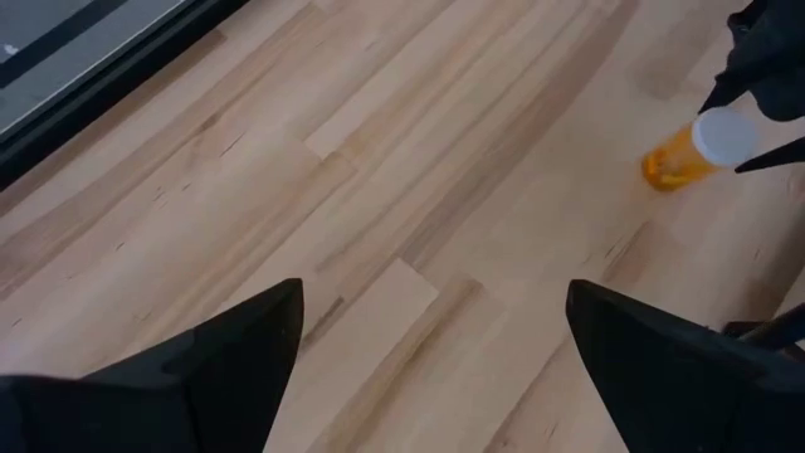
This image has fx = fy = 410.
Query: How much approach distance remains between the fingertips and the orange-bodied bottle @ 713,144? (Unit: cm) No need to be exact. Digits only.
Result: 19
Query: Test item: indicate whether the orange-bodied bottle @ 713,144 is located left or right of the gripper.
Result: right
